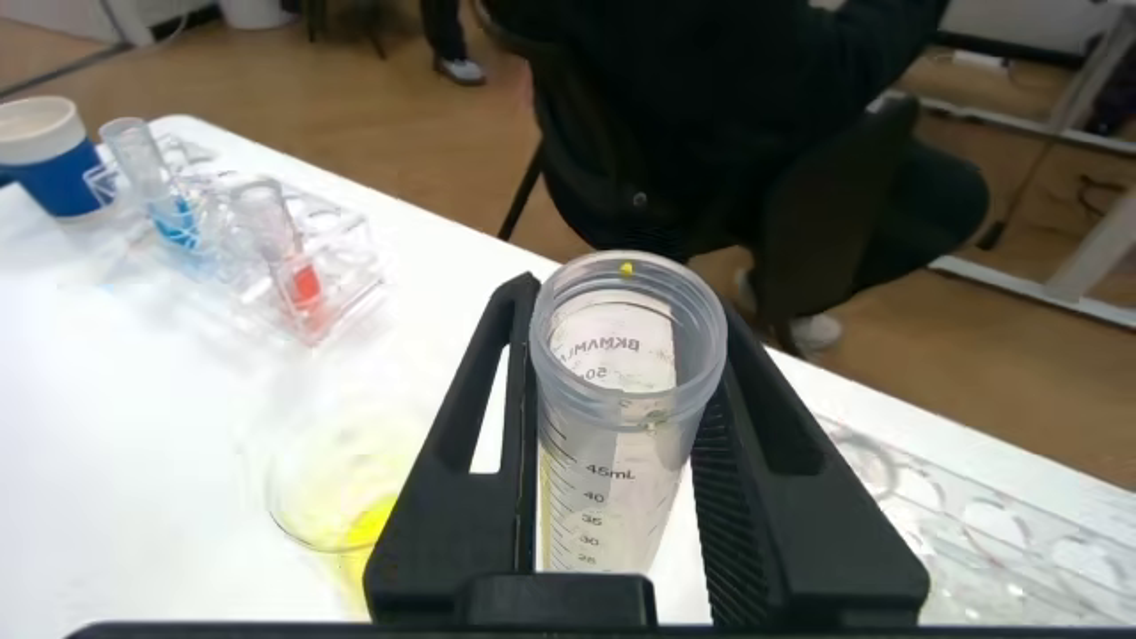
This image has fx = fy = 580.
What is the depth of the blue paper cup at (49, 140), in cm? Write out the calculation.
Physical size ~ 10.2 cm
Edge pixels: (49, 96), (49, 212)
Size in the image = 212 - 96 = 116 px
Distance = focal length * physical size / size in the image = 580 * 10.2 / 116 = 51.0 cm
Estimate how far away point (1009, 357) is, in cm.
132.3
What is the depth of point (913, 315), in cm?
141.9
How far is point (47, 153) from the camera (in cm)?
48.7
